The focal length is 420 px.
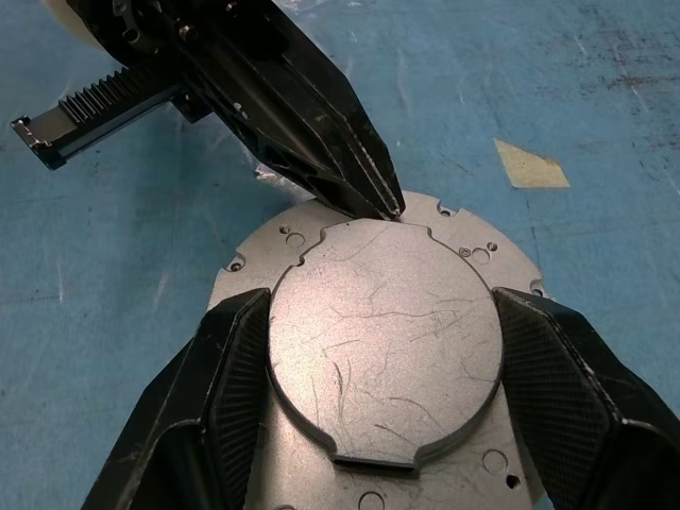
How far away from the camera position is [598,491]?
0.064 m

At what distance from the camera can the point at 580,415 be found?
0.067m

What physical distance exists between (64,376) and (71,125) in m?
0.079

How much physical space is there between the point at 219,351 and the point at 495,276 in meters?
0.072

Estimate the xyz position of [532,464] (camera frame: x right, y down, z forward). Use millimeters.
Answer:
(40, 42, 84)

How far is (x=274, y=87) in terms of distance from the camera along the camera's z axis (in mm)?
103

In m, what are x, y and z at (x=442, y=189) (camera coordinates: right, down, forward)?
(0.044, -0.028, 0.173)

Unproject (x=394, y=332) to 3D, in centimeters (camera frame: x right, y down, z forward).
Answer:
(1.3, 1.7, 9.3)

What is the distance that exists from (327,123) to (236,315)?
0.052m

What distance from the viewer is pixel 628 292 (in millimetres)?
151

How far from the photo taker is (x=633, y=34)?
0.230m

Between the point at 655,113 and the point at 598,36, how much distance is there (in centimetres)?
6.0

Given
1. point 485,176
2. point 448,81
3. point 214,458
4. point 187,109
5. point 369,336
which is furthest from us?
point 448,81

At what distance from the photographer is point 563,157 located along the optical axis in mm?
183

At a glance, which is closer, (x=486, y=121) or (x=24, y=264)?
(x=24, y=264)

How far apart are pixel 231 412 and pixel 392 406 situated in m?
0.032

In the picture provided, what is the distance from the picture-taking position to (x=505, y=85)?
0.206 metres

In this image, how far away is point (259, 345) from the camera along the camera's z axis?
9.0cm

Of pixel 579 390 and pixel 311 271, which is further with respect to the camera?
pixel 311 271

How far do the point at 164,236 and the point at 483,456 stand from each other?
13.1 cm

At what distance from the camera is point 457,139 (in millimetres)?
187

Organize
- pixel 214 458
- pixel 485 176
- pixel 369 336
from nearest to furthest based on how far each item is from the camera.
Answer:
pixel 214 458 < pixel 369 336 < pixel 485 176

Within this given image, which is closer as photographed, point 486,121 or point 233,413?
point 233,413
